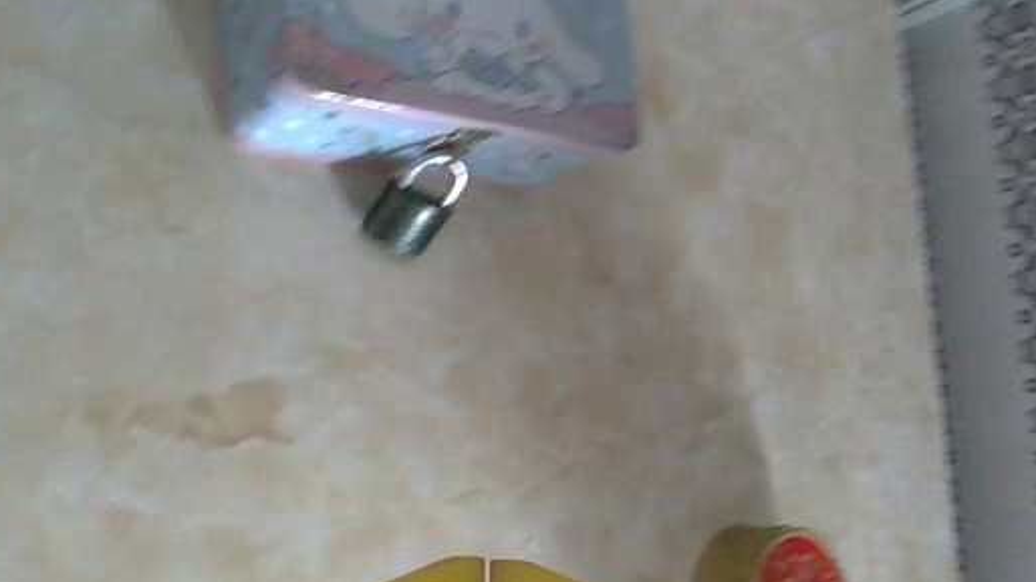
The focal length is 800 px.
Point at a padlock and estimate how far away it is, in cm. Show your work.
Position in the image: (404, 218)
Edges: (385, 247), (450, 155)
Size in pixels = sqrt((450 - 385)^2 + (247 - 155)^2) = 113 px
Real size ≈ 5.0 cm
Distance = focal length * real size / size in pixels = 800 * 5.0 / 113 = 35.4 cm
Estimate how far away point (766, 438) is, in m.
0.508
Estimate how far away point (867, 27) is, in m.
0.678
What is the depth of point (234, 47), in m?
0.312
